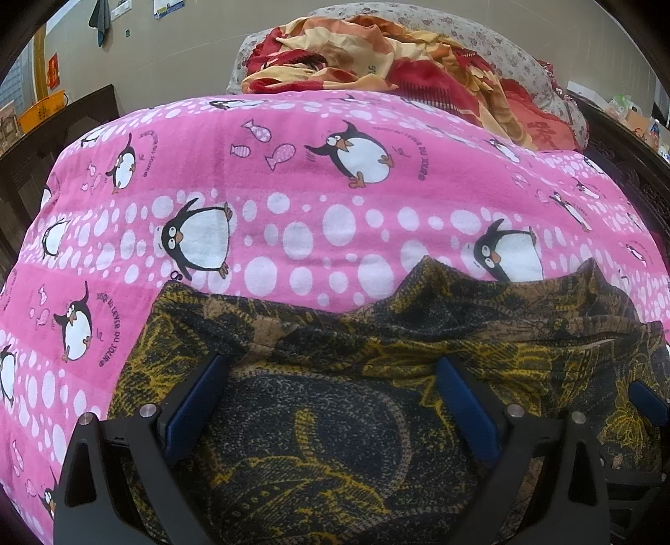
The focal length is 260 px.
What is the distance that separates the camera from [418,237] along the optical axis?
0.133 meters

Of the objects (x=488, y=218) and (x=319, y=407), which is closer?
(x=319, y=407)

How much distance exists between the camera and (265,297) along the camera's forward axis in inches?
5.07

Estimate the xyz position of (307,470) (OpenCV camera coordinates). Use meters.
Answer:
(-0.009, 0.069, 0.075)

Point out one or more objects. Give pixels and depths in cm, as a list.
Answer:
- pink penguin-print sheet (293, 201): 14.3 cm

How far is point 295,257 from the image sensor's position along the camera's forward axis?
0.137m

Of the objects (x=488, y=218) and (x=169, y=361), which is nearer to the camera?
(x=169, y=361)

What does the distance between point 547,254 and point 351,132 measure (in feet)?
0.505

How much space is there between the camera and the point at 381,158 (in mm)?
145

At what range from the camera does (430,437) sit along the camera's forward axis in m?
0.083

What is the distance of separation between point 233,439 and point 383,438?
58mm

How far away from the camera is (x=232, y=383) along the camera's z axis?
0.099 metres

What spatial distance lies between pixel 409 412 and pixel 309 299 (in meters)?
0.071

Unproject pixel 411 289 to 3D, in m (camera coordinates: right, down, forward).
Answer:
(0.038, 0.004, 0.117)

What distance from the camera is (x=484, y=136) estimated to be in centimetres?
24.4

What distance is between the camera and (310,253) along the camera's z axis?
0.449 feet

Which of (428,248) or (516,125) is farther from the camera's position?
(516,125)

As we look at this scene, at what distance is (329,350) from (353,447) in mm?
41
